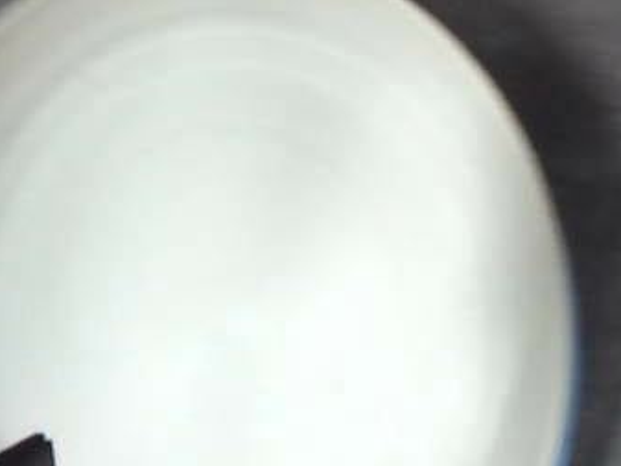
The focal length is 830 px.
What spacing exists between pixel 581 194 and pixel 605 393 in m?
0.052

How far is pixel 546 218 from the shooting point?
19.0cm

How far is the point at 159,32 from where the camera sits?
9.74 inches

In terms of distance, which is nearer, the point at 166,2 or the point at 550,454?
the point at 550,454

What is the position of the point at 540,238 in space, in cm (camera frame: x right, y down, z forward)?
(5.4, 0.1, 19.1)

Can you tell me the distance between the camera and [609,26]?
21.8 cm

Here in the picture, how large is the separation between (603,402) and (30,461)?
0.472 feet

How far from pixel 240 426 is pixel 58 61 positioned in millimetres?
121

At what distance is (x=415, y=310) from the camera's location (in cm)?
22.1

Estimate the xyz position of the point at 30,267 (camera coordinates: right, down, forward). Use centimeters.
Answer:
(-8.7, 1.1, 26.6)

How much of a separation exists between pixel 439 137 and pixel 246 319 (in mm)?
78

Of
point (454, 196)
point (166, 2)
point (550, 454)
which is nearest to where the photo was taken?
point (550, 454)

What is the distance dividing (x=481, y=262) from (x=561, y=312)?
2.7 centimetres

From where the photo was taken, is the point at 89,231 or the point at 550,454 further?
the point at 89,231

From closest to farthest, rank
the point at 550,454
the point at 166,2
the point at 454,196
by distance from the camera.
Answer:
the point at 550,454 < the point at 454,196 < the point at 166,2

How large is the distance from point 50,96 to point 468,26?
4.99 inches

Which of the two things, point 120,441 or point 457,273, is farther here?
point 120,441

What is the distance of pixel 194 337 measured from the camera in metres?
0.246

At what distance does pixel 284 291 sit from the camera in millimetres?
238

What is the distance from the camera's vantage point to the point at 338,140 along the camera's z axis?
0.235 m

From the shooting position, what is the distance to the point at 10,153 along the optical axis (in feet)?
0.883

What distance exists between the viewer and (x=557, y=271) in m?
0.188

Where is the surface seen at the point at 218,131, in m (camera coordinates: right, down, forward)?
(-0.027, -0.030, 0.250)
